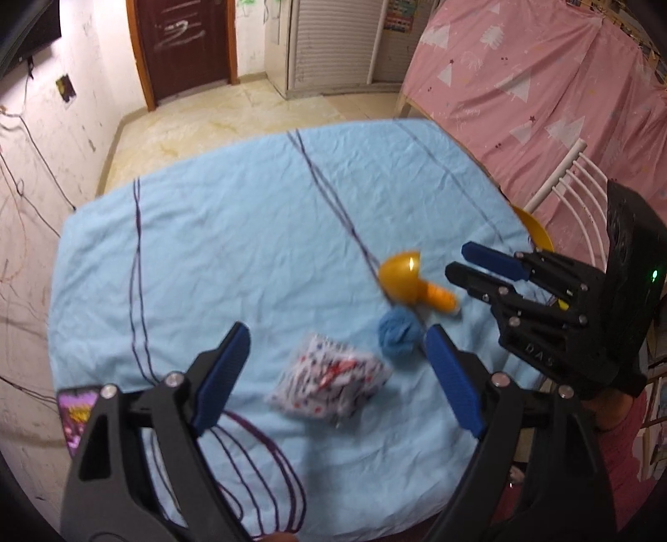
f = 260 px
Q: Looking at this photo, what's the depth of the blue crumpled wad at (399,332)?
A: approx. 6.2 in
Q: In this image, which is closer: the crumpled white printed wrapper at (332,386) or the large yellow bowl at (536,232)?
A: the crumpled white printed wrapper
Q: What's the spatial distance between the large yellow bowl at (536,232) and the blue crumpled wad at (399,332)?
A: approx. 21.4 in
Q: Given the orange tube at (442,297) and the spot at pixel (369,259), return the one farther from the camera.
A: the spot at pixel (369,259)
